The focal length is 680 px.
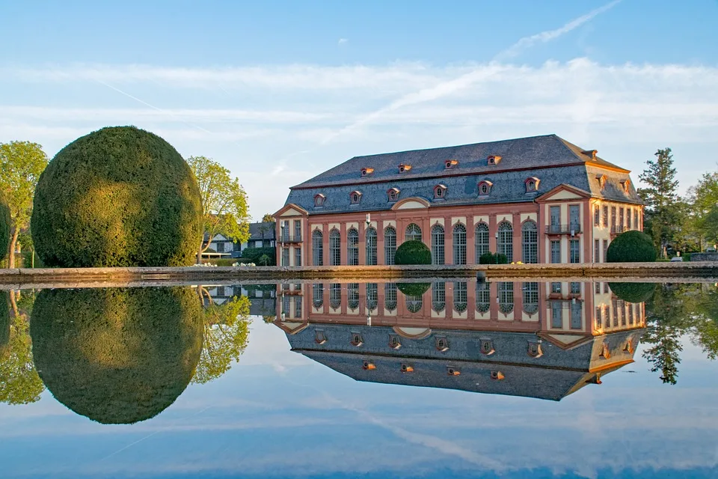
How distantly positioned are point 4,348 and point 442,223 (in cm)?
4726

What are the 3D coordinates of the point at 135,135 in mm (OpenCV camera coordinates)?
(-10324, -4825, 31562)

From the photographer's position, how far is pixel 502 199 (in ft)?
165

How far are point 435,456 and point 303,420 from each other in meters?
1.01

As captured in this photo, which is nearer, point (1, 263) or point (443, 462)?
point (443, 462)

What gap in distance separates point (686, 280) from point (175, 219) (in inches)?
845

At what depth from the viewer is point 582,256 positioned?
156 ft

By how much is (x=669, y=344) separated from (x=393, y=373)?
331cm

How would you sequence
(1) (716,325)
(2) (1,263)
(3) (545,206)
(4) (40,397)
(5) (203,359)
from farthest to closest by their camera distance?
(3) (545,206) → (2) (1,263) → (1) (716,325) → (5) (203,359) → (4) (40,397)

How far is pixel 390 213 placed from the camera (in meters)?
55.8

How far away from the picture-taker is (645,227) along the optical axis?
66562 millimetres

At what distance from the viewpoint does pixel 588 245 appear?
4712 centimetres

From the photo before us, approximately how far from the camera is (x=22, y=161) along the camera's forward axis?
172ft

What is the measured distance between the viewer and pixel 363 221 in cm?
5728

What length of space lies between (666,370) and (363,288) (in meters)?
16.4

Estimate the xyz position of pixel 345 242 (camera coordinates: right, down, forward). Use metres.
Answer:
(-1.12, 0.29, 58.62)

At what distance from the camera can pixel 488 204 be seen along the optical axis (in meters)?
50.8

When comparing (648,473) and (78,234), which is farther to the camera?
(78,234)

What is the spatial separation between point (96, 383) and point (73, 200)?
87.0 ft

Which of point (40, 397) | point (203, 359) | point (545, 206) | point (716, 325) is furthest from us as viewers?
point (545, 206)

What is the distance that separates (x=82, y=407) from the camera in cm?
443

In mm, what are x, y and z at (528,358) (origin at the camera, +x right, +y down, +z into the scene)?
(1577, 1104, 6355)

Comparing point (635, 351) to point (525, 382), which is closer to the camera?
point (525, 382)
